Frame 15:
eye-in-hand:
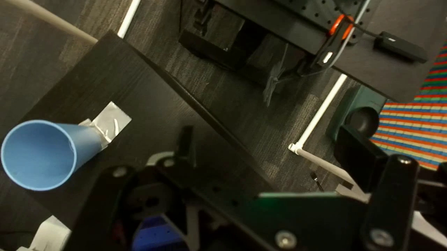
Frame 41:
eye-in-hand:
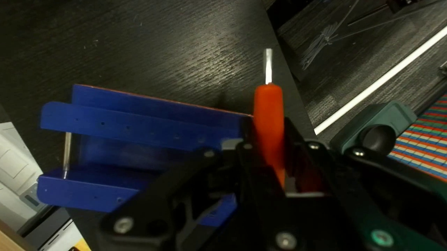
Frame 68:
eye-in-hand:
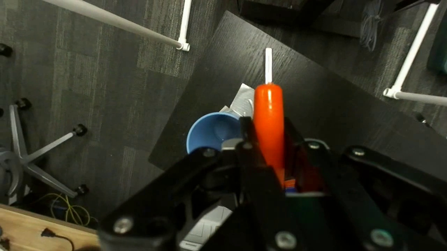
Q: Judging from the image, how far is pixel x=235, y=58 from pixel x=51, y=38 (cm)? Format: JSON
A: {"answer_cm": 129.0}
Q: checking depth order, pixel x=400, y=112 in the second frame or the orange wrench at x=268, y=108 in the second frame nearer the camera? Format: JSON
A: {"answer": "orange wrench at x=268, y=108 in the second frame"}
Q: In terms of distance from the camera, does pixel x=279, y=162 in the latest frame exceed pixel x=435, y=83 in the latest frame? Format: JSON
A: {"answer": false}
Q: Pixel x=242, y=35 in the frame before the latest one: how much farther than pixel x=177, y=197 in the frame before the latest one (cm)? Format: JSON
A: {"answer_cm": 19.9}
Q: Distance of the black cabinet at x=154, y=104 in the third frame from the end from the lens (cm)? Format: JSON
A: {"answer_cm": 45.3}
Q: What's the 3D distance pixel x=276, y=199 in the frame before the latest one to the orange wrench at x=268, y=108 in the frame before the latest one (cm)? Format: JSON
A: {"answer_cm": 7.9}
